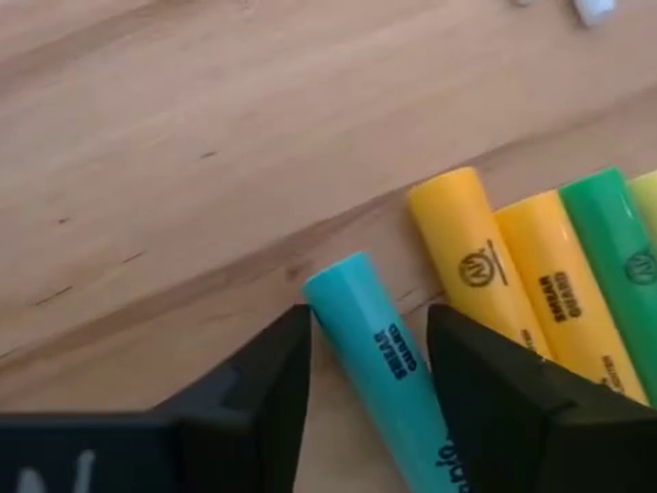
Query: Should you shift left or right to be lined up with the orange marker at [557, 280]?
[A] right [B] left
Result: [A] right
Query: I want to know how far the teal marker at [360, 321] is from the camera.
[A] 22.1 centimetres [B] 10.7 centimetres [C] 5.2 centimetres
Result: [B] 10.7 centimetres
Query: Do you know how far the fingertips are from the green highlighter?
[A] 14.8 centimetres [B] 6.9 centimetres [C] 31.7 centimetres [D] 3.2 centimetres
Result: [B] 6.9 centimetres
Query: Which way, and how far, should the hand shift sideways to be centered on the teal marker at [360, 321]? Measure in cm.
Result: Left by 0.3 centimetres.
